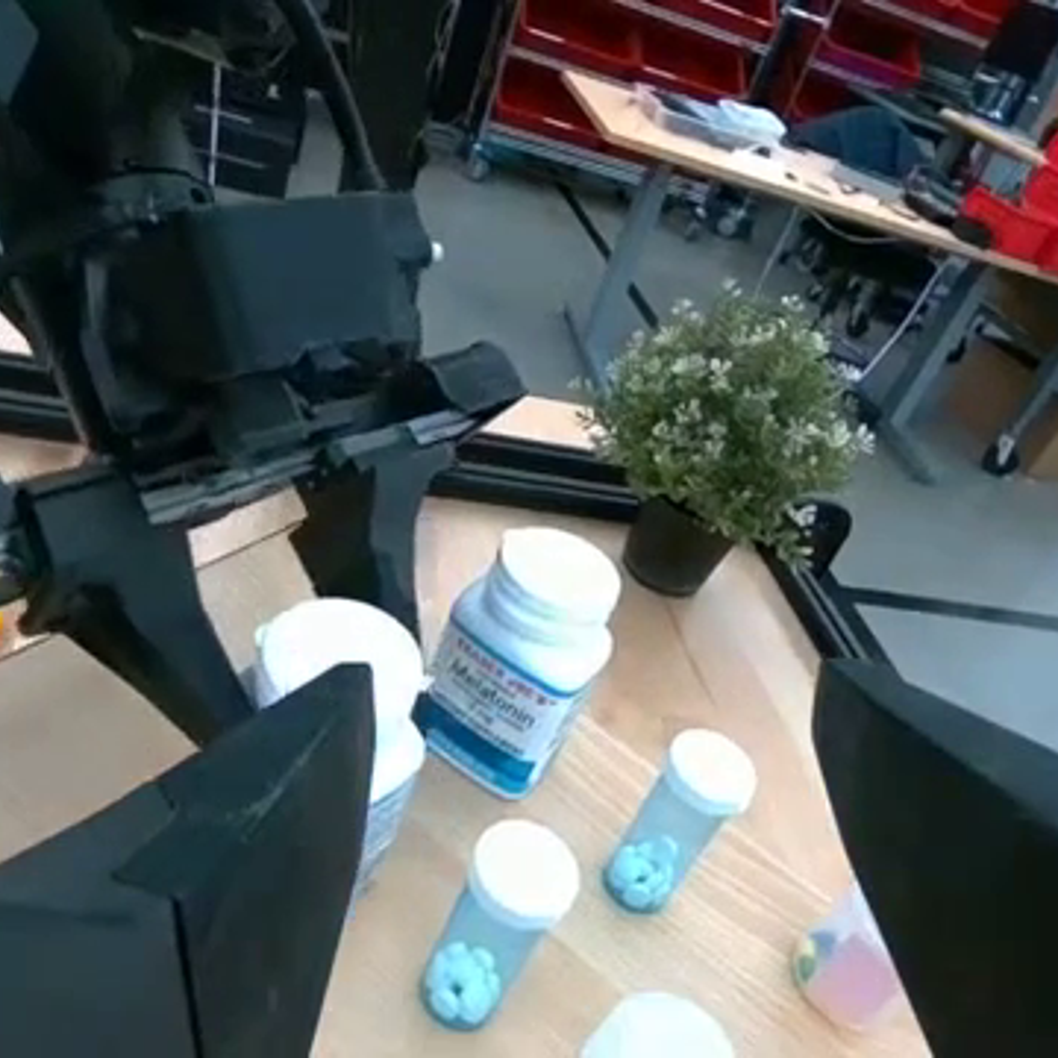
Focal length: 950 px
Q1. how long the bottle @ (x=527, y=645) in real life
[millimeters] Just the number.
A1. 87

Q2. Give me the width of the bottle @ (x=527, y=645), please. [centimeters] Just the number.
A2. 4.8

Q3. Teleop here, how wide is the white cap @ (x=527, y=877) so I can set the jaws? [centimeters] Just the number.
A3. 2.5

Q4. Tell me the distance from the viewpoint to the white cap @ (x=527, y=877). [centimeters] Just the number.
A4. 22.2

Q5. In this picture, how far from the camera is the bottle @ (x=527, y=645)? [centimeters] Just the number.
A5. 28.8

